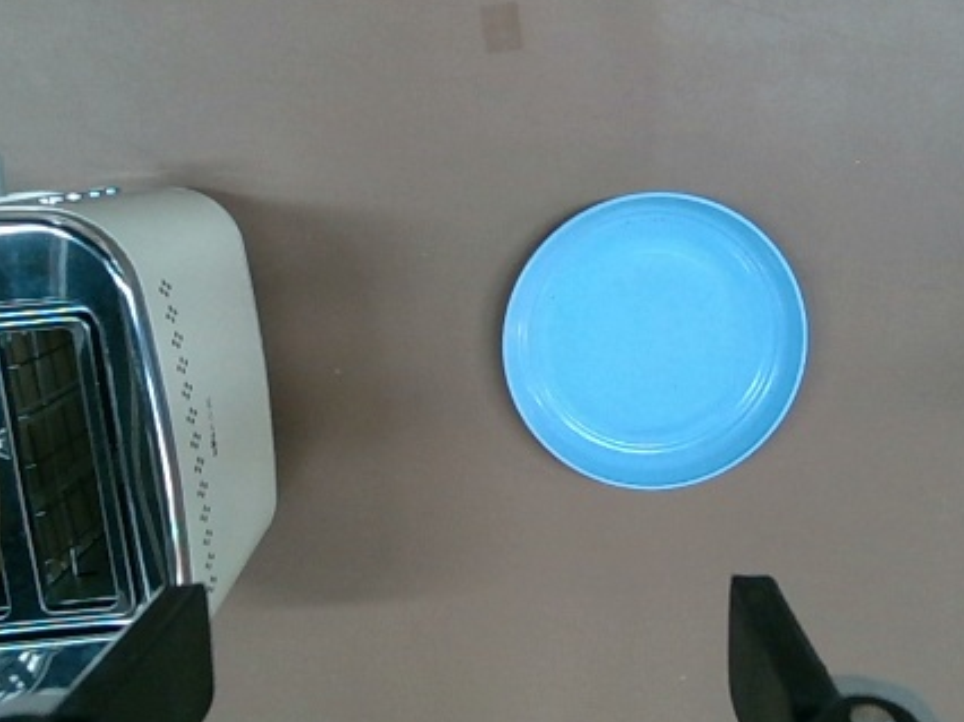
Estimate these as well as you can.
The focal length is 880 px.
**Relative distance to fingertips: is the blue plate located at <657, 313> or the toaster closer?**
the toaster

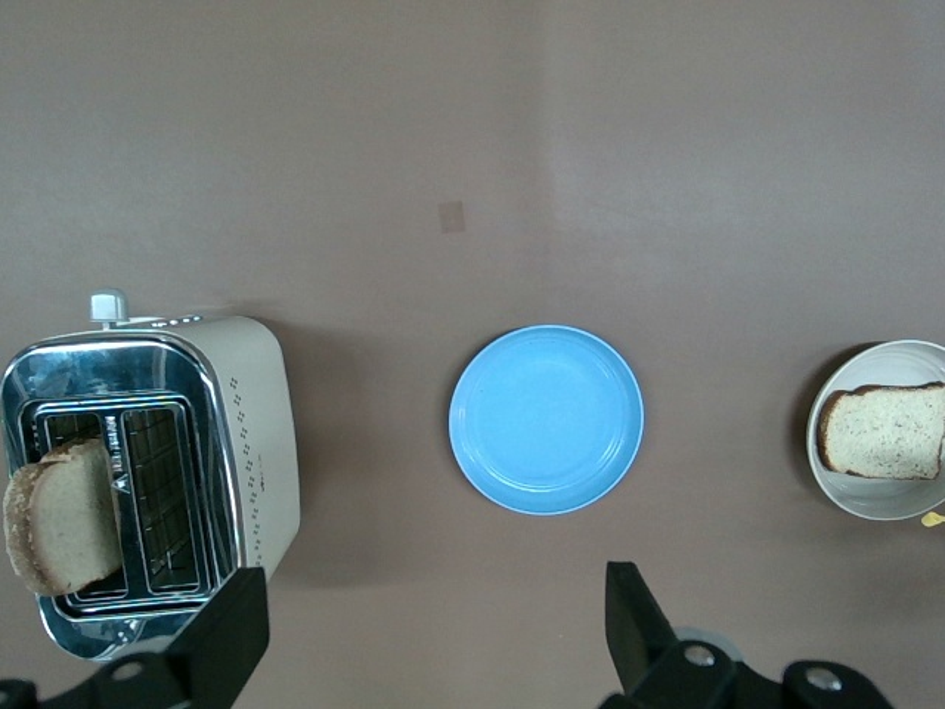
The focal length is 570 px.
**Relative distance to fingertips: is the toaster or the blue plate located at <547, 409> closer?**
the toaster

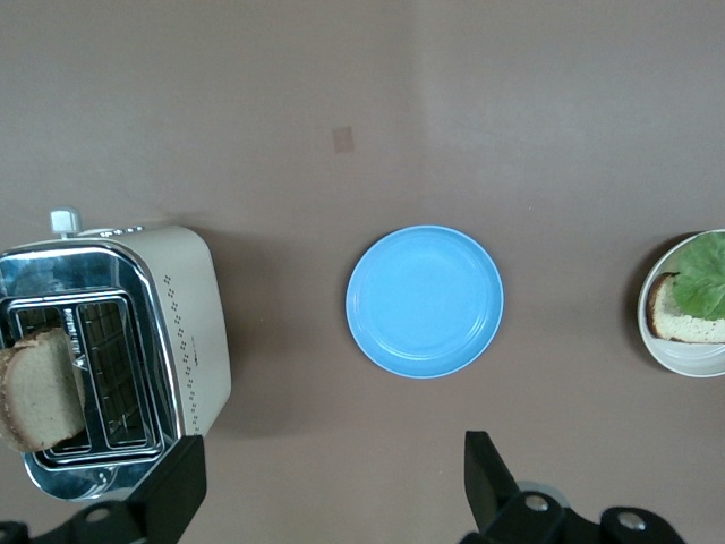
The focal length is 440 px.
**Relative distance to fingertips: is the blue plate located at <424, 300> or the bread slice located at <41, 405> closer?**
the bread slice

